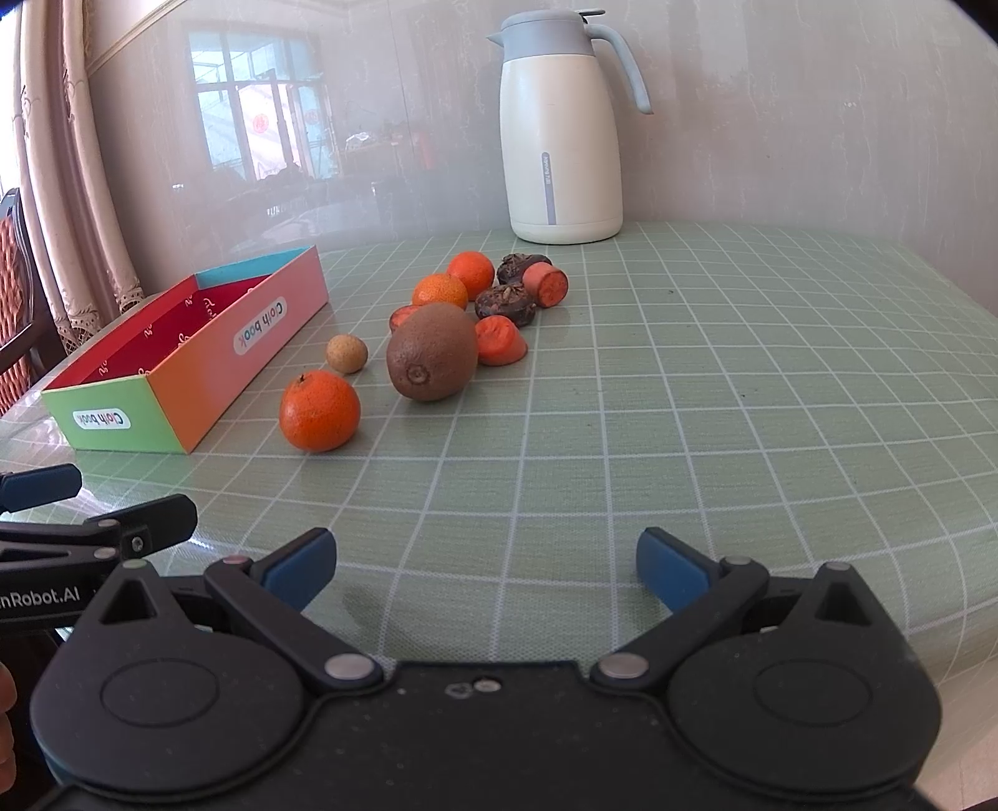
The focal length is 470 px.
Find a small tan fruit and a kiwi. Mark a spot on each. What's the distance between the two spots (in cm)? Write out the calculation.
Small tan fruit: at (344, 350), depth ≈ 27.7 cm
Kiwi: at (431, 356), depth ≈ 22.3 cm
Offset across the image ≈ 6.3 cm
Depth offset = 27.7 - 22.3 = 5.4 cm
Straight-line distance = sqrt(offset across the image^2 + depth offset^2) = sqrt(6.3^2 + 5.4^2) = 8.3 cm
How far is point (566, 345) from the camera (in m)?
0.285
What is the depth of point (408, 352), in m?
0.225
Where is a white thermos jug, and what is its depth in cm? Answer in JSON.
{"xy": [556, 113], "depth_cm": 38.3}
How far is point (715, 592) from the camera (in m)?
0.073
